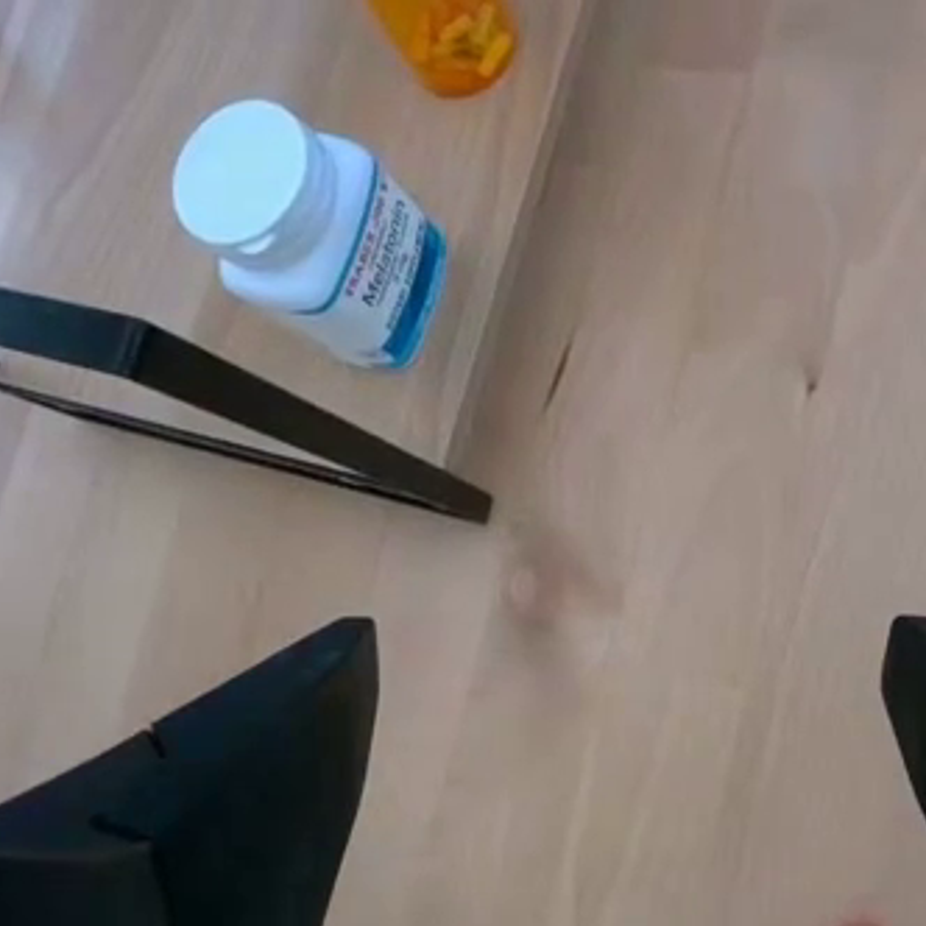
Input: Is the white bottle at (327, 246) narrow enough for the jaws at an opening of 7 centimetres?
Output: yes
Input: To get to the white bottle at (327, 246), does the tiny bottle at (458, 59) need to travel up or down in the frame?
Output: down
